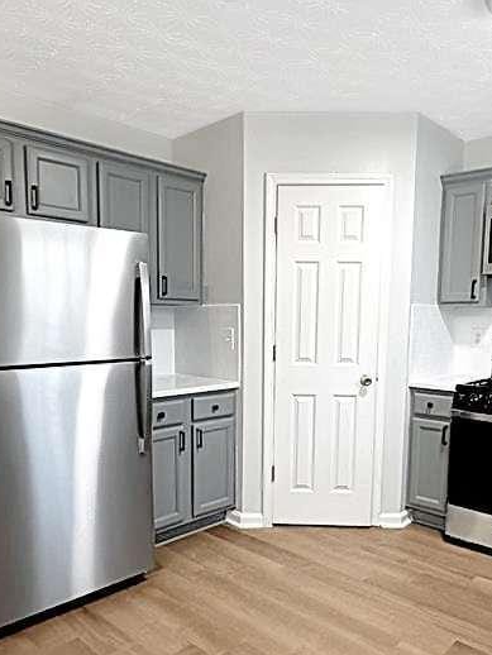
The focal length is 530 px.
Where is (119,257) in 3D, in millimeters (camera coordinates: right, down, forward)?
(-576, -311, 2462)

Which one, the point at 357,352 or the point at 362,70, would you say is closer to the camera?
the point at 362,70

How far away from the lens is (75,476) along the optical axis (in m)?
2.29

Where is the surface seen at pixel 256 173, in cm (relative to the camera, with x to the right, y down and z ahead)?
(6, -92, 332)

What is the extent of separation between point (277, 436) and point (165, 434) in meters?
0.76

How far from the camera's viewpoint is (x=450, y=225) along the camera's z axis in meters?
3.50

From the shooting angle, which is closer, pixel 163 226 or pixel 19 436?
pixel 19 436

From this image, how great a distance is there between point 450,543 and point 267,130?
2721 millimetres

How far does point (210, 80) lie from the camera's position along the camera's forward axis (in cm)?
289

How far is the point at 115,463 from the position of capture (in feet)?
7.98

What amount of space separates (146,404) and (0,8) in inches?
67.6

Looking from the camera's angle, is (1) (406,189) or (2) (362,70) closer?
(2) (362,70)

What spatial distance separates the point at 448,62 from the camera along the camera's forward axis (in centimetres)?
266

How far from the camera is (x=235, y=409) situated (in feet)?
11.0

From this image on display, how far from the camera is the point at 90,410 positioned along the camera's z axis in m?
2.34

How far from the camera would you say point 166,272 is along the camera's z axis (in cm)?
338

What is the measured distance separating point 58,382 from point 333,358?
171 cm

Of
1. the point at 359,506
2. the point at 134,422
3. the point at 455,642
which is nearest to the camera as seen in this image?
the point at 455,642

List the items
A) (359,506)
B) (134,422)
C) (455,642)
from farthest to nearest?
(359,506), (134,422), (455,642)

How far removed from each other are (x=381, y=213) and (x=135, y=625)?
2595 millimetres

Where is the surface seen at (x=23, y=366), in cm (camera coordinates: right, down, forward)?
(-90, 16, 215)

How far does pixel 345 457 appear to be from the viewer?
329 cm

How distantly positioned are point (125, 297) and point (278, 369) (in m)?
1.20
